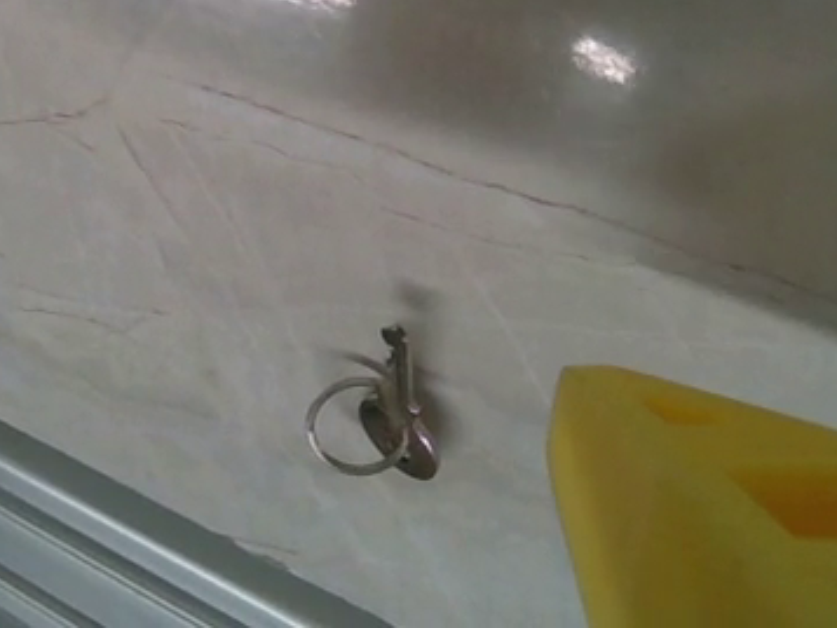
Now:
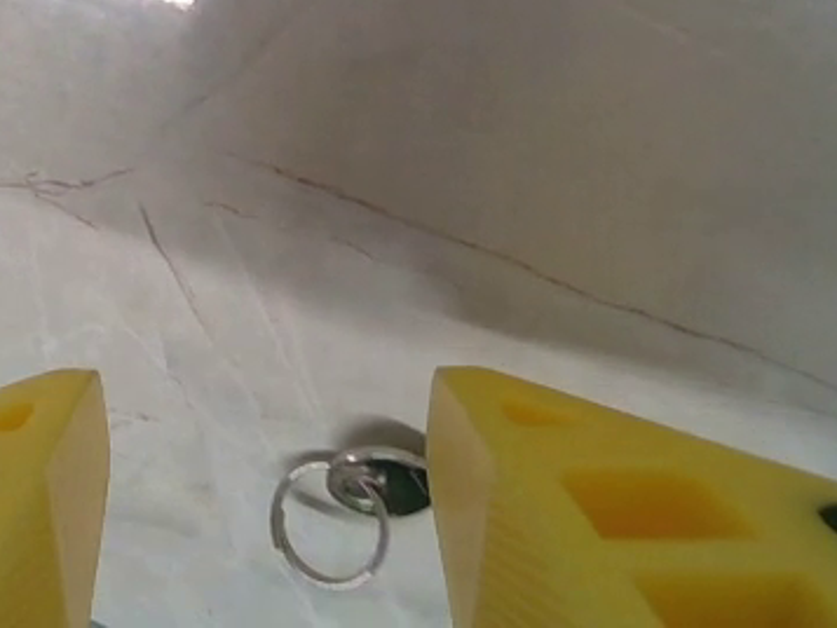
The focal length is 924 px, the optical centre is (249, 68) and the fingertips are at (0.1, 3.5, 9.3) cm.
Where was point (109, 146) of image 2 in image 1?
[89, 80]
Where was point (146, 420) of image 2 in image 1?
[159, 314]
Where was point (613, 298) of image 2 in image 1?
[474, 175]
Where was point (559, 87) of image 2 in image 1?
out of view
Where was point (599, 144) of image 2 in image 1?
[427, 37]
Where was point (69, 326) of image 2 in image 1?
[91, 236]
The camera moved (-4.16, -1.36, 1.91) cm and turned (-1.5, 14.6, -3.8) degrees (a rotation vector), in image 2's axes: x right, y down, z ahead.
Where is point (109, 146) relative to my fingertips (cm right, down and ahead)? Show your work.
Match in image 1: (89, 80)
Lens distortion: small
Without the rotation = (89, 80) rotated by (1.5, -14.6, 3.8) degrees = (-170, 36)
Parallax in x = -170 - 109 = -279 px
Pixels from centre = -170 - 249 = -419 px
Depth = (focal length · move right - pixels from centre · move ahead) / parallax = (924 · (-4.16) - (-419) · 1.91) / (-279) = (-3843.84 - (-800.29)) / (-279) = -3043.55 / (-279) = 10.9 cm
Right of the camera = (x - centre x) · depth / focal length = (109 - 249) · 10.9 / 924 = -1.7 cm
Down from the camera = (y - centre y) · depth / focal length = (146 - 68) · 10.9 / 924 = 0.9 cm
Offset = (right, down, depth) - fingertips = (-1.7, 0.9, 10.9) - (0.1, 3.5, 9.3) = (-1.8, -2.6, 1.6) cm
Would the fingertips close on that exact spot? no
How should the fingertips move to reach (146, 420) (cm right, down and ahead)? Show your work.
Match in image 1: (159, 314)
Lens distortion: small
Without the rotation = (159, 314) rotated by (1.5, -14.6, 3.8) degrees = (-105, 288)
Parallax in x = -105 - 146 = -251 px
Pixels from centre = -105 - 249 = -354 px
Depth = (focal length · move right - pixels from centre · move ahead) / parallax = (924 · (-4.16) - (-354) · 1.91) / (-251) = (-3843.84 - (-676.14)) / (-251) = -3167.7 / (-251) = 12.6 cm
Right of the camera = (x - centre x) · depth / focal length = (146 - 249) · 12.6 / 924 = -1.4 cm
Down from the camera = (y - centre y) · depth / focal length = (420 - 68) · 12.6 / 924 = 4.8 cm
Offset = (right, down, depth) - fingertips = (-1.4, 4.8, 12.6) - (0.1, 3.5, 9.3) = (-1.5, 1.3, 3.3) cm
Would the fingertips close on that exact spot? no
